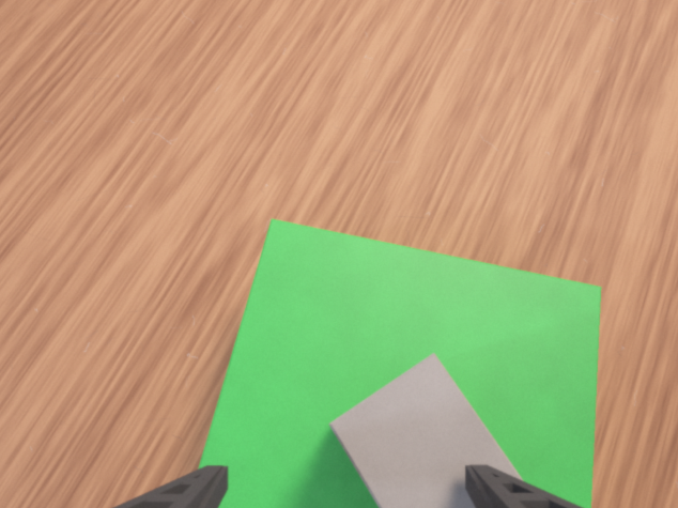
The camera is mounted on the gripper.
Now determine: the block at column 422, row 458 or the spot at pixel column 201, row 203, which is farther from the camera?

spot at pixel column 201, row 203

Can you tell how far the spot at pixel column 241, row 139 is from the camera, in mm? Leave out the unit.

272

Tell me how far it is between the box at column 361, row 338 and the spot at pixel column 638, row 434. Measure in mm. Leave out the unit.

145

Please tell me the depth of the spot at pixel column 606, row 489 as seen from the camera. Measure in mm. Leave out the unit.

211

how far away is the spot at pixel column 98, row 13 from the camera in this shot
Measure in mm. Leave out the unit.

303

Between the spot at pixel column 383, row 17 and the box at column 361, row 338, which is further from where the shot was taken?

spot at pixel column 383, row 17

